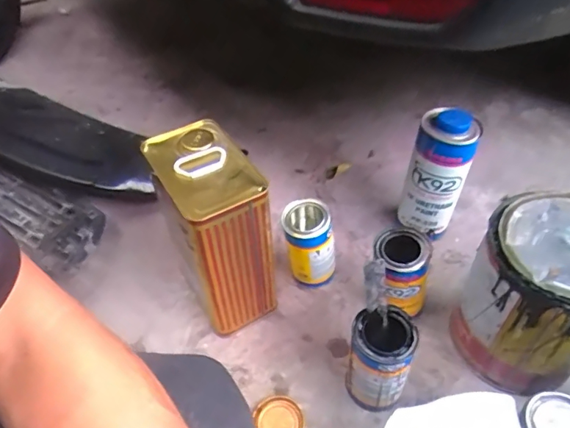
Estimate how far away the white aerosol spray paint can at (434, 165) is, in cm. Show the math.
Edges: (458, 108), (415, 229)
True size ≈ 19.2 cm
Size in the image = √((458 - 415)² + (229 - 108)²) = 128 px
Focal length ≈ 470 px
Depth = focal length · true size / size in the image = 470 · 19.2 / 128 = 70.5 cm
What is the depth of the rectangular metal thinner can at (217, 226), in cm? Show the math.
Edges: (188, 124), (258, 319)
True size ≈ 28.5 cm
Size in the image = √((258 - 188)² + (319 - 124)²) = 207 px
Depth = focal length · true size / size in the image = 470 · 28.5 / 207 = 64.7 cm
